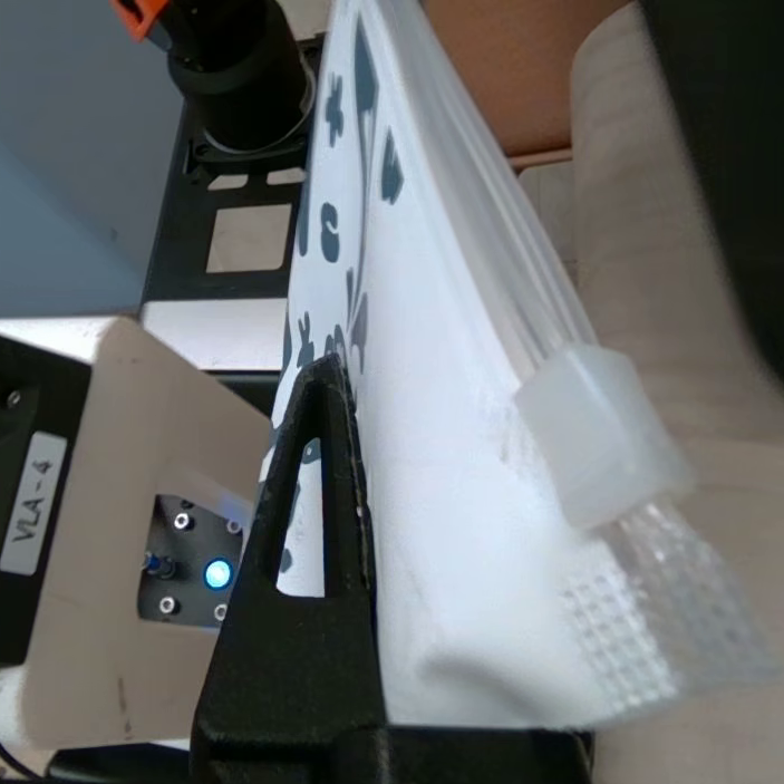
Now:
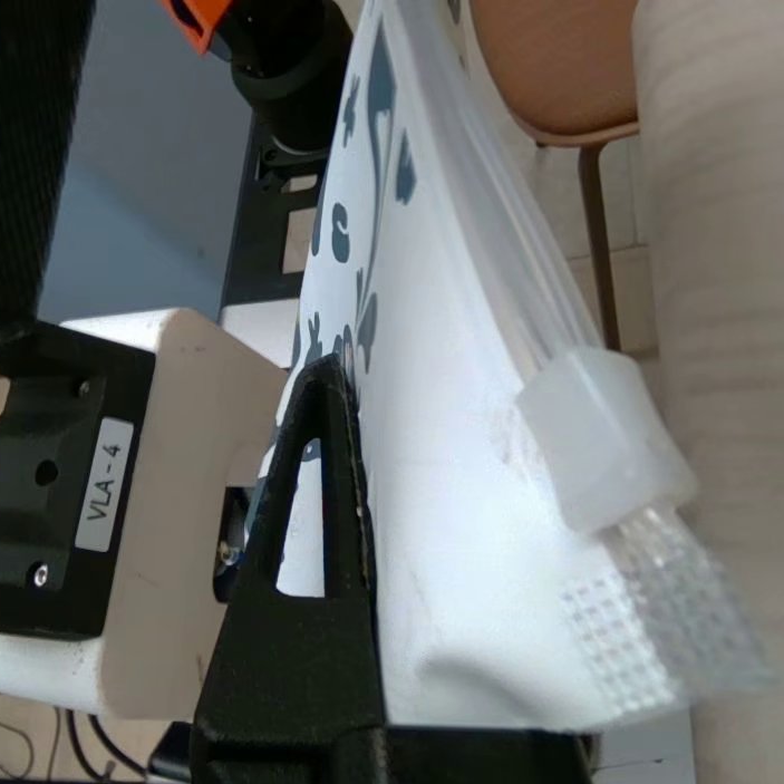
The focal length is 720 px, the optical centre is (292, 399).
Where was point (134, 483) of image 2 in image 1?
[65, 501]
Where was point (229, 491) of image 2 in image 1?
[155, 508]
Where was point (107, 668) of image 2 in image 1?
[28, 698]
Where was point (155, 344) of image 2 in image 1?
[92, 355]
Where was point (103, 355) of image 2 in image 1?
[36, 365]
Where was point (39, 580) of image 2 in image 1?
out of view
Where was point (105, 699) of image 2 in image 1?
[24, 730]
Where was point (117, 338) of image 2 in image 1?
[52, 347]
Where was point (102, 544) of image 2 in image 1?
[28, 567]
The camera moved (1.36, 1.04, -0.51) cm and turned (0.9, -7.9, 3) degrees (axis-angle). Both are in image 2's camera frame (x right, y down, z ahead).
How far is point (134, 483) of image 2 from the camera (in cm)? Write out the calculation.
Same point in image 1: (65, 501)
Lens distortion: small
With the camera's turn undone = (65, 501) rotated by (-0.9, 7.9, -3) degrees = (175, 518)
Parallax in x = 175 - 134 = 41 px
Pixels from centre = 175 - 292 = -117 px
Depth = (focal length * move right - pixels from centre * move ahead) / parallax = (720 * 1.36 - (-117) * (-0.51)) / 41 = (979.2 - 59.67) / 41 = 919.53 / 41 = 22.4 cm
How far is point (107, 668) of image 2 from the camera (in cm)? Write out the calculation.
Same point in image 1: (28, 698)
Lens distortion: small
With the camera's turn undone = (28, 698) rotated by (-0.9, 7.9, -3) degrees = (150, 710)
Parallax in x = 150 - 107 = 43 px
Pixels from centre = 150 - 292 = -142 px
Depth = (focal length * move right - pixels from centre * move ahead) / parallax = (720 * 1.36 - (-142) * (-0.51)) / 43 = (979.2 - 72.42) / 43 = 906.78 / 43 = 21.1 cm
